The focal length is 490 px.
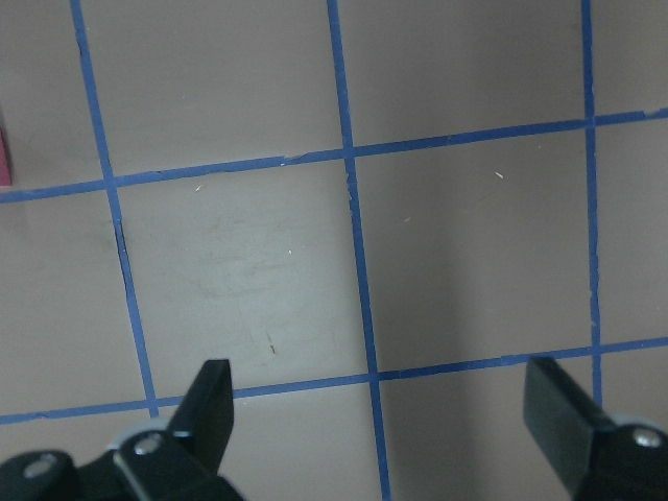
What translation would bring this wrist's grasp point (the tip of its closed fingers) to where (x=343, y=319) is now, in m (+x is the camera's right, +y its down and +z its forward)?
(-0.010, 0.036, 0.352)

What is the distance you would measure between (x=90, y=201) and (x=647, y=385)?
61.6 cm

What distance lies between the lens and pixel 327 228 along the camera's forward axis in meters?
0.49

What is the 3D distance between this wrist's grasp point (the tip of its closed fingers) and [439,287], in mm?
358

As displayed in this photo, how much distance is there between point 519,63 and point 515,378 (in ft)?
1.06

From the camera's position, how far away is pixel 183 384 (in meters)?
0.52

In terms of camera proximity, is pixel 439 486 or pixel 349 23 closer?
pixel 349 23

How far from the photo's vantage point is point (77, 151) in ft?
1.57

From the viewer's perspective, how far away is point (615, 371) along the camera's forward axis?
52.3 cm

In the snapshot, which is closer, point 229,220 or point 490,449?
point 229,220

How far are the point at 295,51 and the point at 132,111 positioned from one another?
6.68 inches

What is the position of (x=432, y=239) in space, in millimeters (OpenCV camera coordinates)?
(92, -9, 498)

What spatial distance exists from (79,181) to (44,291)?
4.82 inches

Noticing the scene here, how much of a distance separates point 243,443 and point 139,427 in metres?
0.11

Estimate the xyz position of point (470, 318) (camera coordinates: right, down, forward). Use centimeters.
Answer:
(13.4, 7.4, 51.2)

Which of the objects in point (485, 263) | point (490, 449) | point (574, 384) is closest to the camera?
point (574, 384)

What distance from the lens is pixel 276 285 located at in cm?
50.4

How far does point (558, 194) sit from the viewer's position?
0.49m

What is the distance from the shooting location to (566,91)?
475mm

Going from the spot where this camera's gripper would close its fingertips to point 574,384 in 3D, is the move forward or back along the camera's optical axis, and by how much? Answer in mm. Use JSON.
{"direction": "back", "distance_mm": 34}

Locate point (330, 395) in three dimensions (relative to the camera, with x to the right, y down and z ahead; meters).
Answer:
(-0.013, 0.157, 0.524)

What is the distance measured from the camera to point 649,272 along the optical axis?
50.6 cm

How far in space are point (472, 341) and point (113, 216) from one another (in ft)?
1.28

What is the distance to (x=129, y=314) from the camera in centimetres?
50.8

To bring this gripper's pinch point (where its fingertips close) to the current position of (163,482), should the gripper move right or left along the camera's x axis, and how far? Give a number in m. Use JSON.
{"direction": "left", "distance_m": 0.043}

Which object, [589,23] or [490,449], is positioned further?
[490,449]

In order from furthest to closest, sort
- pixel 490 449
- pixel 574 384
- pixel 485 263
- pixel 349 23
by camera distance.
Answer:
pixel 490 449 → pixel 485 263 → pixel 349 23 → pixel 574 384
